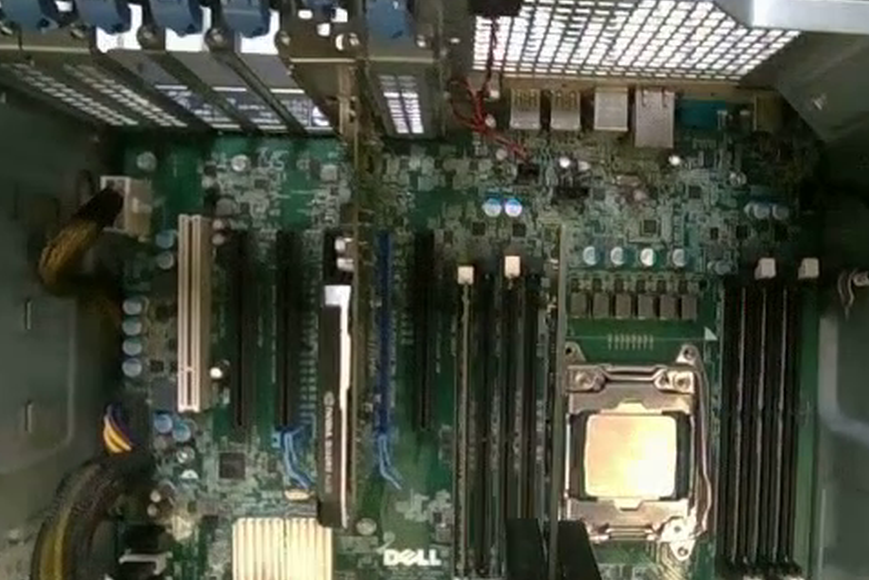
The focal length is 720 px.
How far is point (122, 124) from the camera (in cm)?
30.4
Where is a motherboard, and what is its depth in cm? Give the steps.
Pixel: (397, 350)
Edges: (147, 410), (812, 357)
Apparent span = √((812 − 147)² + (410 − 357)²) = 667 px
True span ≈ 30.8 cm
Depth = focal length × true span / apparent span = 720 × 30.8 / 667 = 33.2 cm
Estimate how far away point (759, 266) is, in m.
0.320
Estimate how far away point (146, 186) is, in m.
0.316
